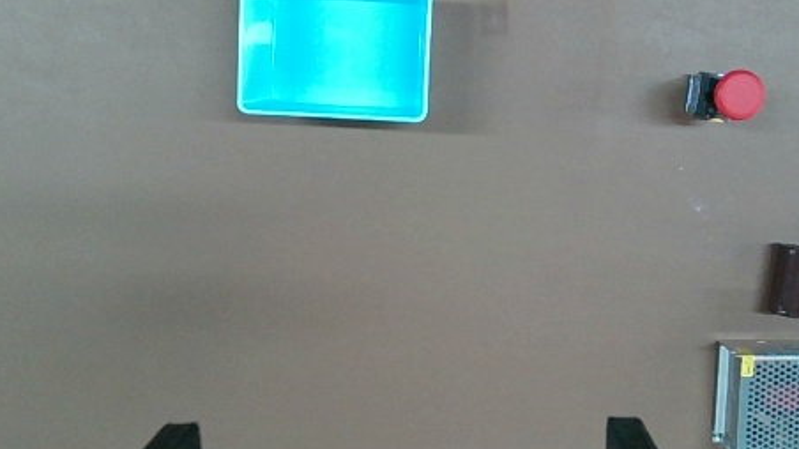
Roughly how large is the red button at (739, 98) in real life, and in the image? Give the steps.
Physical size ≈ 3.7 cm
Edges: (739, 69), (739, 119)
Size in the image = 119 - 69 = 50 px
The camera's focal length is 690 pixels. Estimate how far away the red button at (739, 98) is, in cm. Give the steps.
Depth = focal length * physical size / size in the image = 690 * 3.7 / 50 = 51.1 cm
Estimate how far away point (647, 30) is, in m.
0.588
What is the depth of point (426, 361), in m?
0.613
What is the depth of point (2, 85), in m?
0.579
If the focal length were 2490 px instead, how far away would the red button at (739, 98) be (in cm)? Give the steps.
Depth = focal length * physical size / size in the image = 2490 * 3.7 / 50 = 184.3 cm
